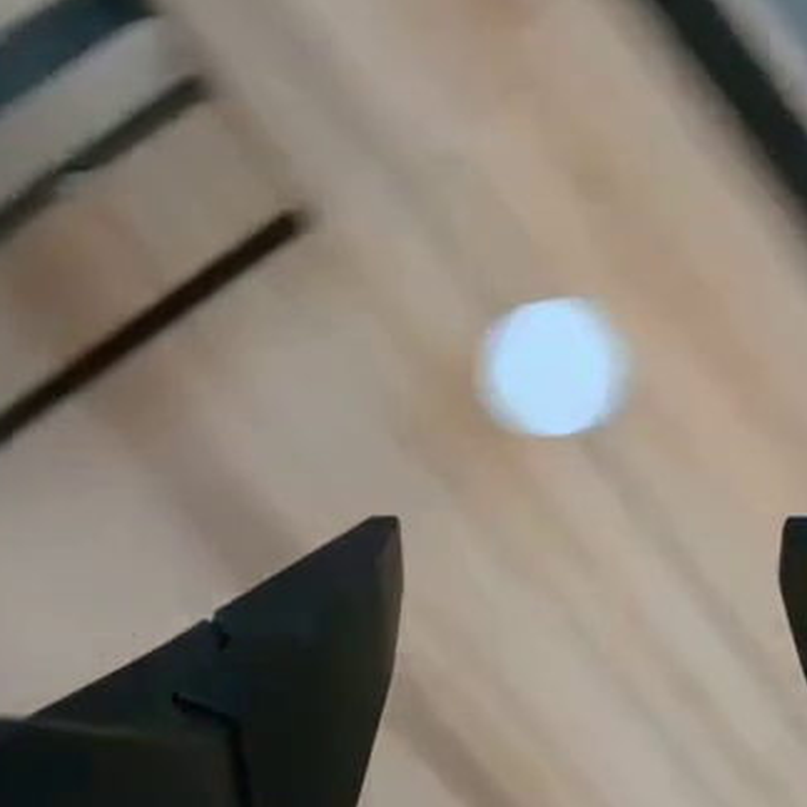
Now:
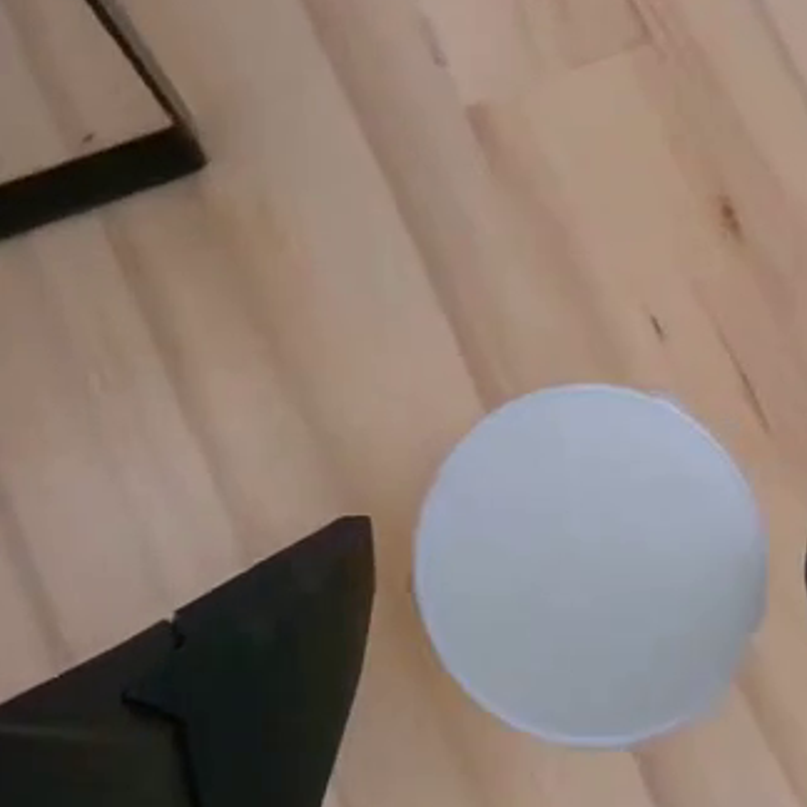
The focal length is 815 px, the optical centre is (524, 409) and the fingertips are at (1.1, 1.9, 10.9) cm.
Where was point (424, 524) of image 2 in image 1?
[493, 372]
